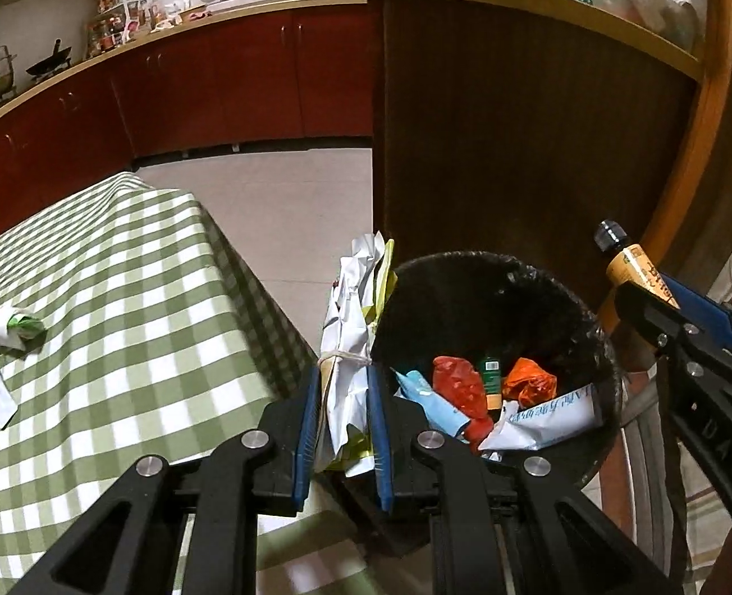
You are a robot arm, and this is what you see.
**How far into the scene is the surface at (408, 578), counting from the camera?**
49.3 cm

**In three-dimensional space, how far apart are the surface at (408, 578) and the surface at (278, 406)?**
65.0 cm

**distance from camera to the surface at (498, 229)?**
58.9 cm

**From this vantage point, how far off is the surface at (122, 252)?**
21.4 cm

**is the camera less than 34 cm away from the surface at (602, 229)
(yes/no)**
yes

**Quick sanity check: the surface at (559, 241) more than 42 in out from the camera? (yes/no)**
no

